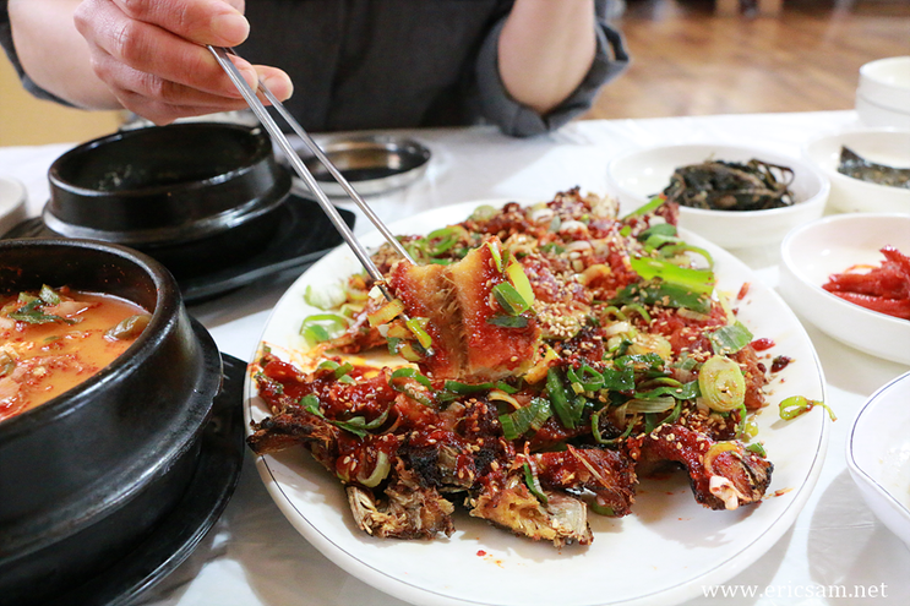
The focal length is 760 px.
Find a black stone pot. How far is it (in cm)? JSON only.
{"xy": [173, 194], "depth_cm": 41.0}
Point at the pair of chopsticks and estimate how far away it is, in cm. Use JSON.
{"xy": [305, 172], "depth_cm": 32.4}
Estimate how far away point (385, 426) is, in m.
0.328
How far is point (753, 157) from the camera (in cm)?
54.2
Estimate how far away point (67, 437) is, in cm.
24.3
